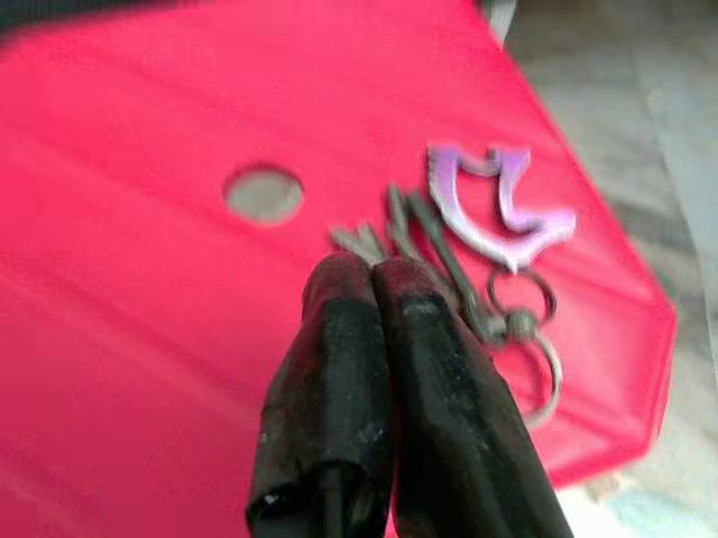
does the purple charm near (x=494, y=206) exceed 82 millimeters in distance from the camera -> Yes.
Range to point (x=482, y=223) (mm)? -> Its depth is about 172 millimeters.
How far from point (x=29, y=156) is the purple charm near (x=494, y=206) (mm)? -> I get 183 millimeters.
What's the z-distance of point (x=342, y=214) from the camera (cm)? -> 17.2 centimeters.
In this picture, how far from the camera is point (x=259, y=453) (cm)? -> Depth: 5.9 centimeters.
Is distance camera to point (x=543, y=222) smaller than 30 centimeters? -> Yes.
